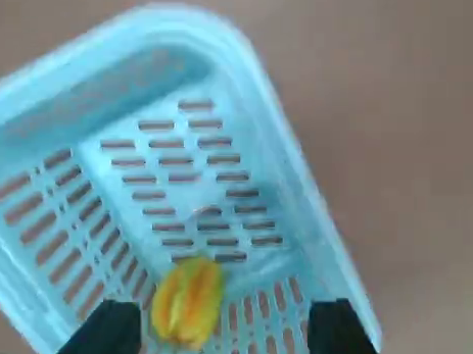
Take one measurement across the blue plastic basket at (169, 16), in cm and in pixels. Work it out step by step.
True size: about 23.6 cm
Edge pixels: (11, 322), (309, 168)
Size in pixels = sqrt((309 - 11)^2 + (322 - 168)^2) = 335 px
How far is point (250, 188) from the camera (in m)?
0.441
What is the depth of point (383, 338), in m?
0.521
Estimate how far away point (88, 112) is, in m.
0.364
